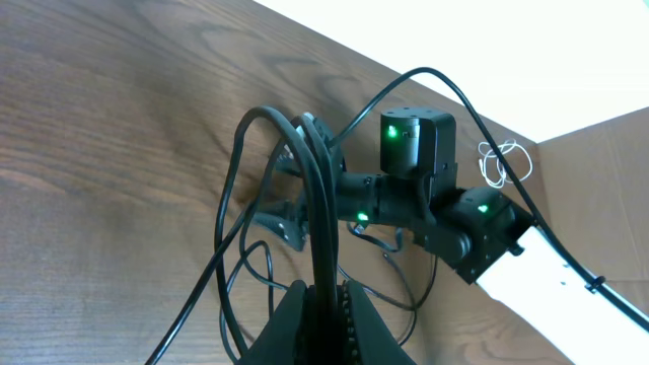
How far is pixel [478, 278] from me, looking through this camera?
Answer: about 11.4 inches
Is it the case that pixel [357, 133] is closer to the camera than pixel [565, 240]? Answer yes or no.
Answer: yes
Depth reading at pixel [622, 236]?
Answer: about 31.7 inches
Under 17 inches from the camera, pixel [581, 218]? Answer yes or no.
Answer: no
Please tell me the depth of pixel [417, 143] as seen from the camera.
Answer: about 12.0 inches
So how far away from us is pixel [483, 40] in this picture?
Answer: about 23.9 inches
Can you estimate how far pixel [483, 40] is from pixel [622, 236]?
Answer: about 24.6 inches
